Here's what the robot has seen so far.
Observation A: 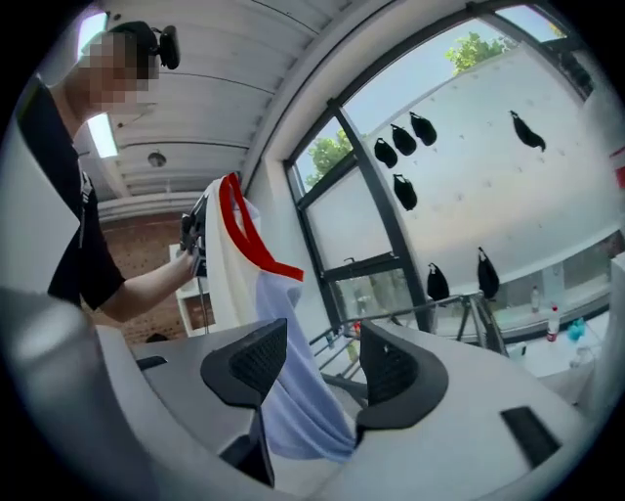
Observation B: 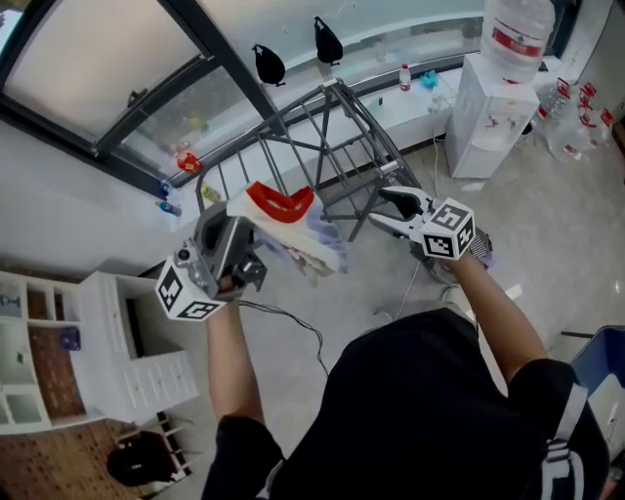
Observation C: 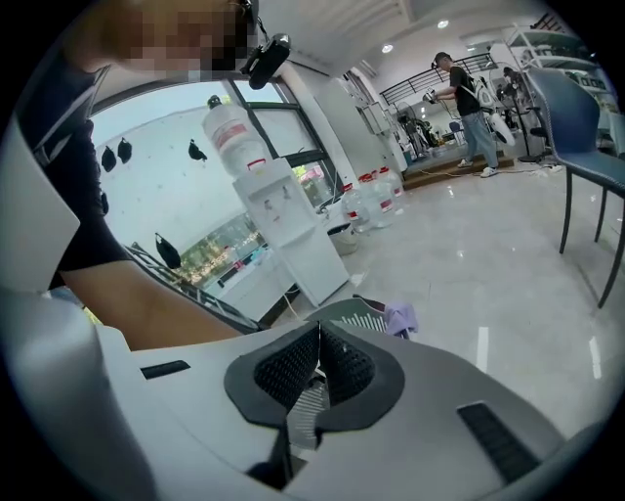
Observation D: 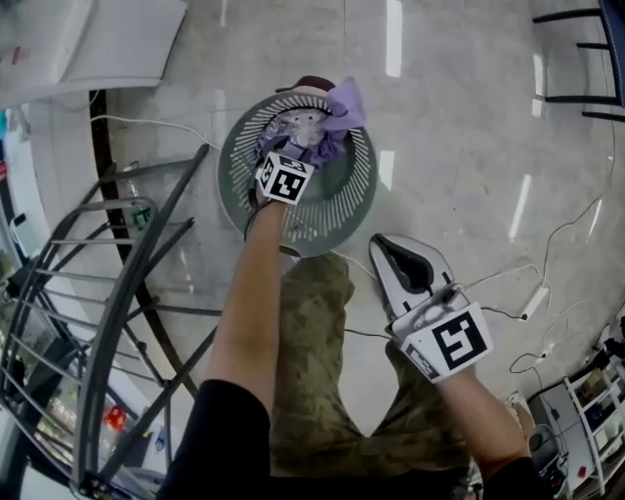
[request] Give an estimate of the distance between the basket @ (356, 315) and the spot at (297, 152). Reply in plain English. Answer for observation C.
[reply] The direct distance between the basket @ (356, 315) and the spot at (297, 152) works out to 187.0 centimetres.
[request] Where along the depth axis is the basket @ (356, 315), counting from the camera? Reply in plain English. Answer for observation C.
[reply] The basket @ (356, 315) sits 39.4 centimetres from the camera.
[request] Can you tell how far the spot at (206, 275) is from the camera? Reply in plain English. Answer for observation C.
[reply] Along the camera's viewing axis, the spot at (206, 275) is 99.0 centimetres out.
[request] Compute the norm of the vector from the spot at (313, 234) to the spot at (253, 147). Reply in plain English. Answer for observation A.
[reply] The real-world distance between the spot at (313, 234) and the spot at (253, 147) is approximately 132.9 centimetres.
